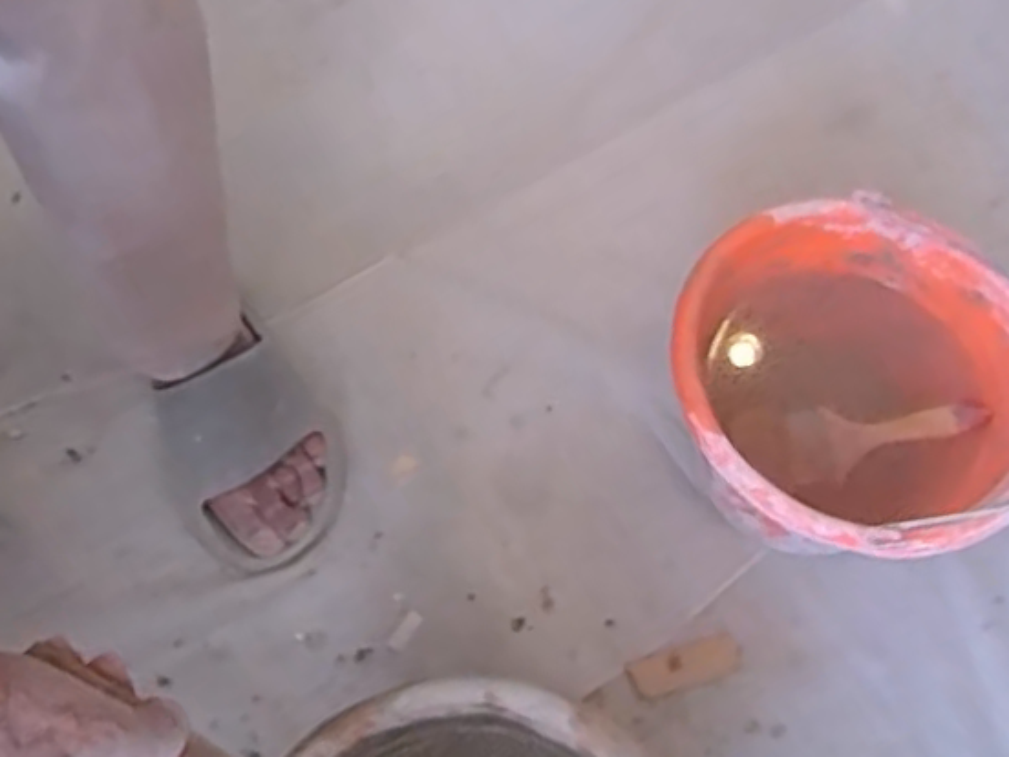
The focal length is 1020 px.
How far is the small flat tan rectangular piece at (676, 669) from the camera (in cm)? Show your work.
Opposite edges: (633, 683), (739, 647)
Actual span ≈ 7.8 cm
Span in the image = sqrt((739 - 633)^2 + (683 - 647)^2) = 112 px
Depth = focal length * actual span / span in the image = 1020 * 7.8 / 112 = 71.0 cm
